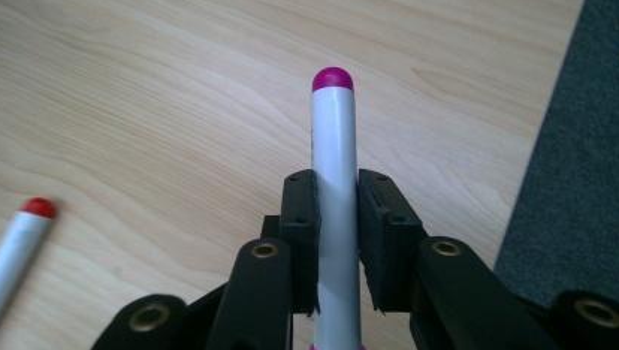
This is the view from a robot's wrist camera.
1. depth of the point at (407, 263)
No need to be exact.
That's 8 cm.
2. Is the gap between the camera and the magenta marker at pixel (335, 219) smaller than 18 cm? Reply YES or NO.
YES
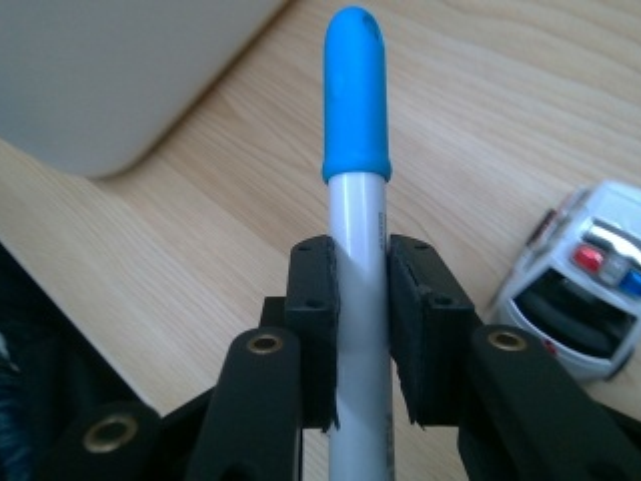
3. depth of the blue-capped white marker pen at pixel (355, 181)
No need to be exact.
That's 11 cm.
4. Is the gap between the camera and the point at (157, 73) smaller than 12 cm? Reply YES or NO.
NO
